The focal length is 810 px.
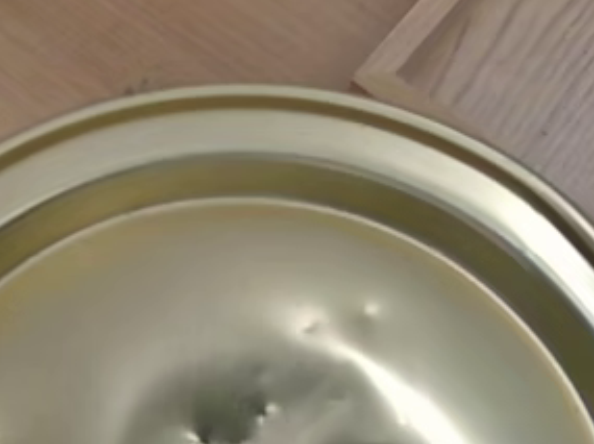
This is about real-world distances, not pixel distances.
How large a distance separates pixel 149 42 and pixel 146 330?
0.12 meters

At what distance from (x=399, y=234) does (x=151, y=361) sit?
0.05 meters

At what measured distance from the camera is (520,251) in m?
0.14

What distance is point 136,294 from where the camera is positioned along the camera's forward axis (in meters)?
0.14

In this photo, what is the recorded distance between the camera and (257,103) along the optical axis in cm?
14.9

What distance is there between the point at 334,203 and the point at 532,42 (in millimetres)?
108

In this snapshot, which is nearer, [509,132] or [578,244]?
[578,244]

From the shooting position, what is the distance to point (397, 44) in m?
0.21

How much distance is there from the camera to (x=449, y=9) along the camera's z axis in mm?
213

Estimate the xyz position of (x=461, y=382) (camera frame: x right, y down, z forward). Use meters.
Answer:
(0.028, 0.027, 0.136)

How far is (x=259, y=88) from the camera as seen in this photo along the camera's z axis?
14.9cm

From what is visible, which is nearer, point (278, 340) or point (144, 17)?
point (278, 340)

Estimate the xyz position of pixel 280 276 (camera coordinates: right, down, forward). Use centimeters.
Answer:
(-0.3, 1.0, 14.4)

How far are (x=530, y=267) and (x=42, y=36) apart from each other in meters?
0.17

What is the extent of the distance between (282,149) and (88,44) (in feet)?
0.38

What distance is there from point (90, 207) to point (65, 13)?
11.7 centimetres

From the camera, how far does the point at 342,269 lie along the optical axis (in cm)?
14.4

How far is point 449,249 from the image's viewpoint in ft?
0.47

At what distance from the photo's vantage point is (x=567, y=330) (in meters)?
0.14

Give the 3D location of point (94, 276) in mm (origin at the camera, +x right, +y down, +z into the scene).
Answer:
(-36, 10, 145)

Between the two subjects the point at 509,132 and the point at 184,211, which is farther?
the point at 509,132
